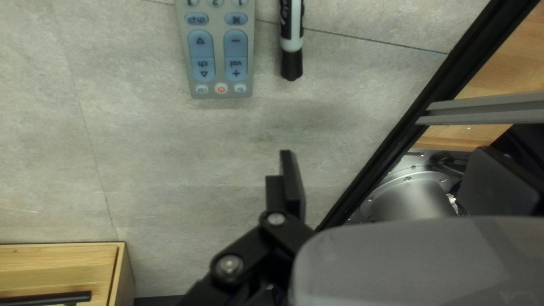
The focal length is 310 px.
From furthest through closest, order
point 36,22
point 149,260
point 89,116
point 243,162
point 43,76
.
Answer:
point 149,260, point 243,162, point 89,116, point 43,76, point 36,22

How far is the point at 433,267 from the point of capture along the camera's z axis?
0.228 ft

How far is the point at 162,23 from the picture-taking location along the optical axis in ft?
0.675

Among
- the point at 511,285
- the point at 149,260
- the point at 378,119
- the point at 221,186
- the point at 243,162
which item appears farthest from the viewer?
the point at 149,260

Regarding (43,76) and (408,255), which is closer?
(408,255)

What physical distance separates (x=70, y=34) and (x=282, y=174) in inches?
7.12

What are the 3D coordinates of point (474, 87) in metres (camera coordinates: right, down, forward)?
(0.195, -0.064, 0.291)

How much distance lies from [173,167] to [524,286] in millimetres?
303

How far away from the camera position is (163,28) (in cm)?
20.8

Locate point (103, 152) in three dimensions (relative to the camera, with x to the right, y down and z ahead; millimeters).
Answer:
(-160, -3, 294)

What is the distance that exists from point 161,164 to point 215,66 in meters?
0.148

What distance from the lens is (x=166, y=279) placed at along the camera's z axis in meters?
0.570

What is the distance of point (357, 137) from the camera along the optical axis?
32.2 centimetres

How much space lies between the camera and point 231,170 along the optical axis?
0.340m

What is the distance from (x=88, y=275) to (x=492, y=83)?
512mm

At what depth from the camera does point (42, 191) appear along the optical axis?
1.079ft

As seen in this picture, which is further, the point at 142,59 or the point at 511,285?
the point at 142,59

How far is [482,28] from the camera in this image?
8.55 inches

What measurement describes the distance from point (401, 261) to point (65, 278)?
452 millimetres

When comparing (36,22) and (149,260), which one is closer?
(36,22)

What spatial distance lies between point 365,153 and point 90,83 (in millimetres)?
276

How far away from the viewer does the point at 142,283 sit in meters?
0.570

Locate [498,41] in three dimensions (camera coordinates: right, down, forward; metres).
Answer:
(0.161, -0.080, 0.215)
